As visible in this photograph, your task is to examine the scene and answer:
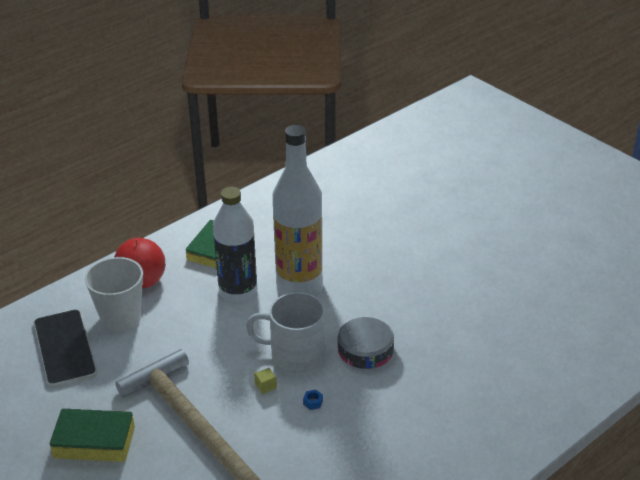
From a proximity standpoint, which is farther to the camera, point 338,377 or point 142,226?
point 142,226

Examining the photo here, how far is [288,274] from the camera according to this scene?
171.9 centimetres

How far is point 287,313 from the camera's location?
1653 mm

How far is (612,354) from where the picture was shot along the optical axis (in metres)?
1.650

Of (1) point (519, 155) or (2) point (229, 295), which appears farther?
(1) point (519, 155)

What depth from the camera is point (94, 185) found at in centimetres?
339.8

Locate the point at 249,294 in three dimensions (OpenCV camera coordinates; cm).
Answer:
(-11.3, 8.8, 175.1)

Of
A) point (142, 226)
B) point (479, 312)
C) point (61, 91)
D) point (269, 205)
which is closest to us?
point (479, 312)

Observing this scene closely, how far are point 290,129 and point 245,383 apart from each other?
380mm

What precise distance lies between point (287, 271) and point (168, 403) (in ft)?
0.955

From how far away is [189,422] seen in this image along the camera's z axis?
1525mm

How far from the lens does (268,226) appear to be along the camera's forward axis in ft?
6.245

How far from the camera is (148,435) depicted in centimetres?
153.3

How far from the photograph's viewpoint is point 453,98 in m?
2.230

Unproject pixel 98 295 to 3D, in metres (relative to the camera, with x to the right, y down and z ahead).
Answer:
(-0.333, 0.083, 1.639)

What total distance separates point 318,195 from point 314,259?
114mm

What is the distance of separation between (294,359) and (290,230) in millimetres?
198
